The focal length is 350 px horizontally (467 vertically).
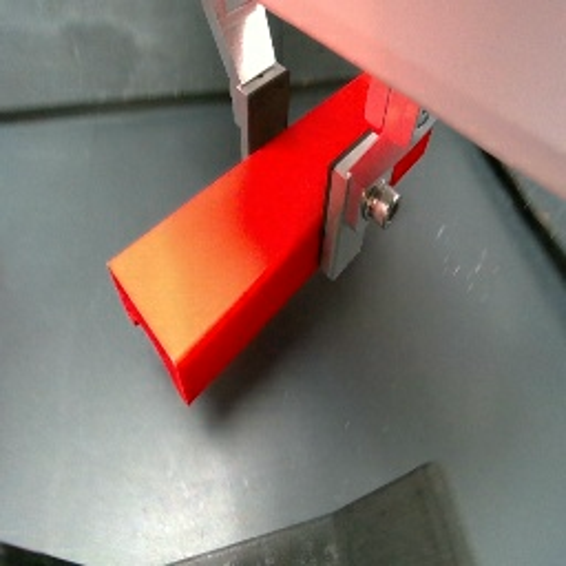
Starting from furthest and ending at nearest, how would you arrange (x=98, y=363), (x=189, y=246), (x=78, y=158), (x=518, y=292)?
(x=78, y=158) > (x=518, y=292) > (x=98, y=363) > (x=189, y=246)

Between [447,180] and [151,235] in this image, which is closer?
[151,235]

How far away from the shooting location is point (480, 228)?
0.200 meters

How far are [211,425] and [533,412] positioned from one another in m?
0.141

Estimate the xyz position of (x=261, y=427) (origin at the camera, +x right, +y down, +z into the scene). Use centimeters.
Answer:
(-0.6, 4.4, 14.4)

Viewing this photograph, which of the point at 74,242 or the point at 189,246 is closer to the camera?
the point at 189,246

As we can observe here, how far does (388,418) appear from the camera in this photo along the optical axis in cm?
14.7

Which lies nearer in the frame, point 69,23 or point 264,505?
point 264,505

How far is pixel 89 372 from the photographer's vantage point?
151mm

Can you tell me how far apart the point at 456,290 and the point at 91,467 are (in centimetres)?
17.9

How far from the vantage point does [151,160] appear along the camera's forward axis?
0.702 ft

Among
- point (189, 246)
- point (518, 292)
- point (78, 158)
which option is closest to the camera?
point (189, 246)

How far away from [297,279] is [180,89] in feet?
0.527

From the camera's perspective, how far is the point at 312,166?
13.6 cm

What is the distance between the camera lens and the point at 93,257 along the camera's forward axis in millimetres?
179

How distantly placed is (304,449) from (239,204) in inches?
3.05

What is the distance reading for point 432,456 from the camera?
0.141 meters

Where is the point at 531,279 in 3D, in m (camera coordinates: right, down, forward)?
(0.137, -0.002, 0.184)

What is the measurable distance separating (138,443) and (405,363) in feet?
0.390

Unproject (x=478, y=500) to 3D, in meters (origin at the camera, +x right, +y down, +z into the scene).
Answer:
(0.079, 0.063, 0.134)

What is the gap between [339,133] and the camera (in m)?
0.147

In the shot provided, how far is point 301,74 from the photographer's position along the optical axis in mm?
244

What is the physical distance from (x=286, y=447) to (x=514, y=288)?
0.449 feet
